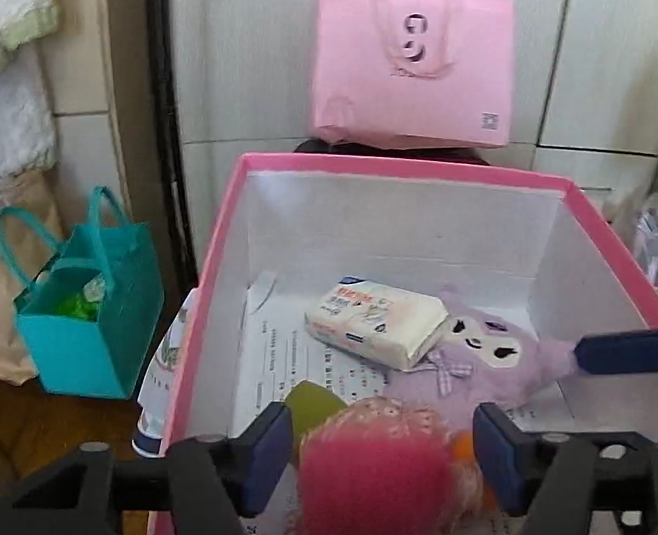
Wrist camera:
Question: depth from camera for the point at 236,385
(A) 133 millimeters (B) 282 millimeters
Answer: (B) 282 millimeters

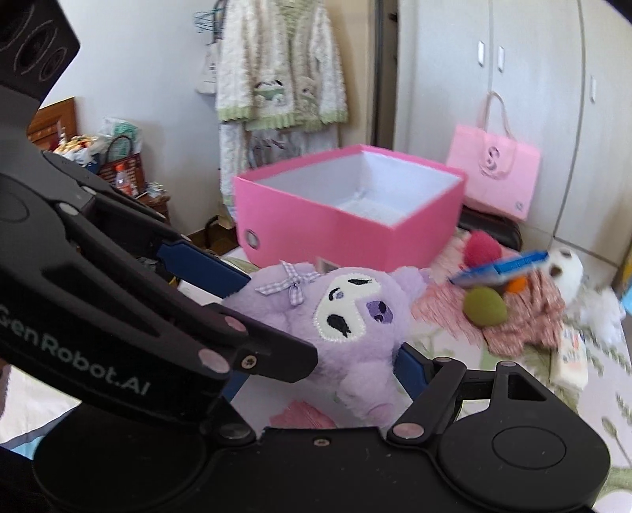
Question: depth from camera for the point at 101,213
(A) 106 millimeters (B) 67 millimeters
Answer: (A) 106 millimeters

